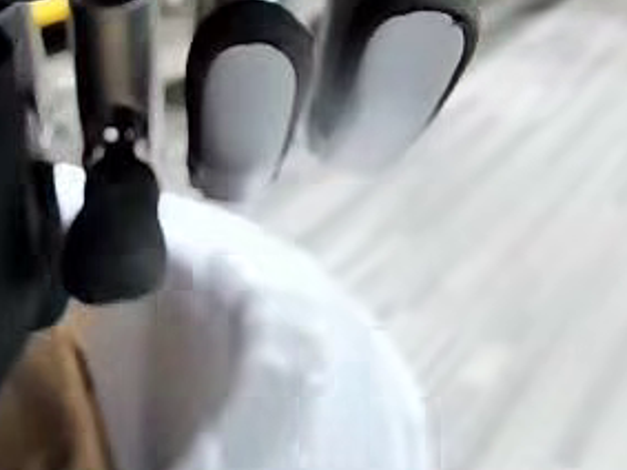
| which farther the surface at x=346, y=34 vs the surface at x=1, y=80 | the surface at x=346, y=34 |
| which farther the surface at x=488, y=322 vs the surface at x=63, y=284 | the surface at x=488, y=322 |
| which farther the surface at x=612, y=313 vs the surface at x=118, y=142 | the surface at x=612, y=313 |
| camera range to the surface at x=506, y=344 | 880 mm |
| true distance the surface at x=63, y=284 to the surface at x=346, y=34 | 56 mm |
